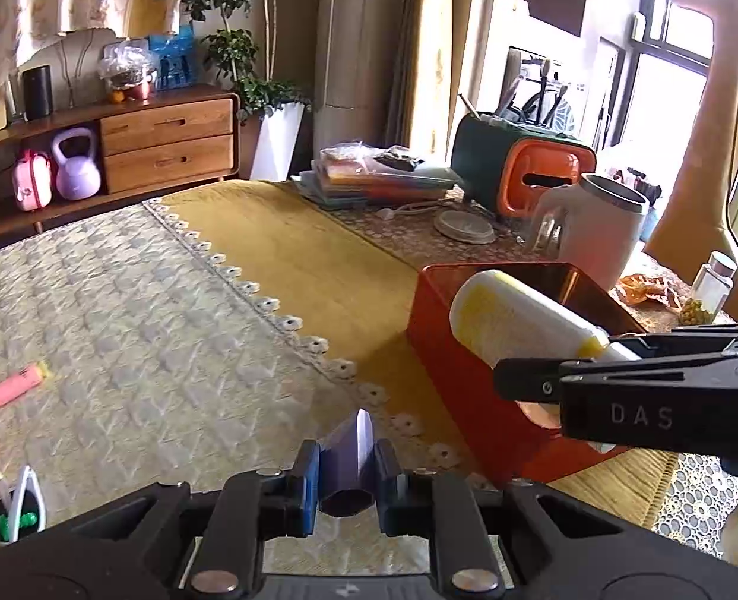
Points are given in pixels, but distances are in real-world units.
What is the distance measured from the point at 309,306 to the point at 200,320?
0.10m

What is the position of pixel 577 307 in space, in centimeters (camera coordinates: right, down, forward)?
(21.0, 0.4, 41.4)

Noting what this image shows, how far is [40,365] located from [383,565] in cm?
29.6

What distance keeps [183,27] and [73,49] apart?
18.10 inches

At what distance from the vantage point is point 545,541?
0.06 meters

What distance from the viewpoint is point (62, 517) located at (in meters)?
0.20

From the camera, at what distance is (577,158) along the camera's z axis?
599 millimetres

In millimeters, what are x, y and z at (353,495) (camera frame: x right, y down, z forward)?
(-4, 54, 116)

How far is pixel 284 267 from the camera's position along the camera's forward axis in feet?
1.51

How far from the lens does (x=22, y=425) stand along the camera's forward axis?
0.807ft

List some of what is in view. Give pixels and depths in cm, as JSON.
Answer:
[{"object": "pink marker", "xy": [13, 387], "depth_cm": 25.9}, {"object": "mustard-yellow cloth", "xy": [303, 258], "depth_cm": 48.1}]

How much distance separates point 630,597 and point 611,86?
10.258 feet

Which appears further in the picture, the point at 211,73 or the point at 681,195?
the point at 211,73

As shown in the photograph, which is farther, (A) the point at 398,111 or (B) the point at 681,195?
(A) the point at 398,111

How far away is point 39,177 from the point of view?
3.958 feet

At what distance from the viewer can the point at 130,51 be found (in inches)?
50.03

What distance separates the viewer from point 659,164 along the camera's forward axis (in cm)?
236.8

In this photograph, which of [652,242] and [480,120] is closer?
[480,120]
